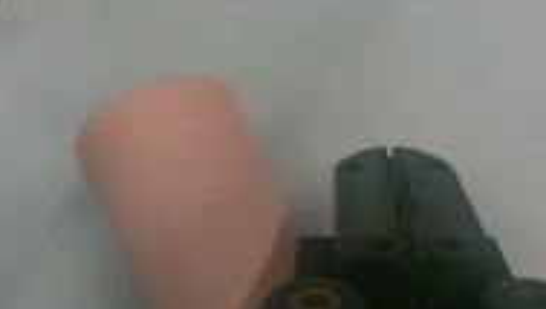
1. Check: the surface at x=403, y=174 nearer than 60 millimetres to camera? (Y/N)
N.
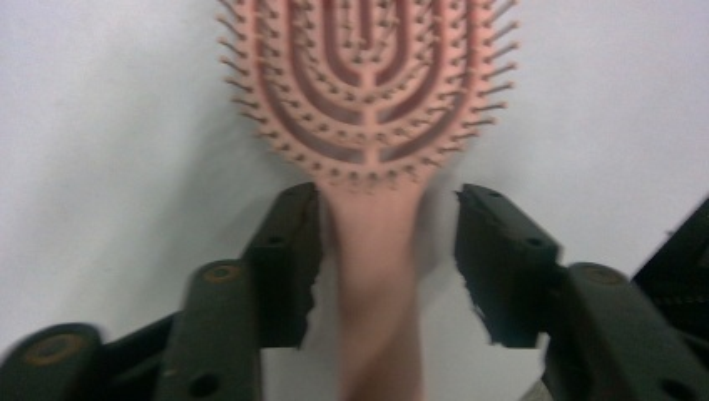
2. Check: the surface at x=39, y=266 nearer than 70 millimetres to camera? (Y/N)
N.
